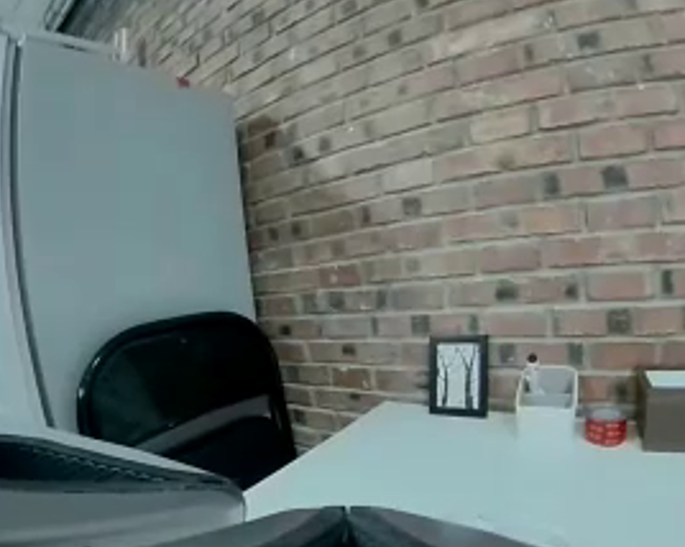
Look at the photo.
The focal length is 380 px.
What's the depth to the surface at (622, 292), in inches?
21.1 inches
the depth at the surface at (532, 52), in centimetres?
59.0 centimetres
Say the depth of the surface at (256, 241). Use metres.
0.979 metres
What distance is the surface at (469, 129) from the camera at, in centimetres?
66.5 centimetres
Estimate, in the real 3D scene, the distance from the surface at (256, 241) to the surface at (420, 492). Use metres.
0.725 metres
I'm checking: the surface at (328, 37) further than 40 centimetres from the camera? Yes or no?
yes
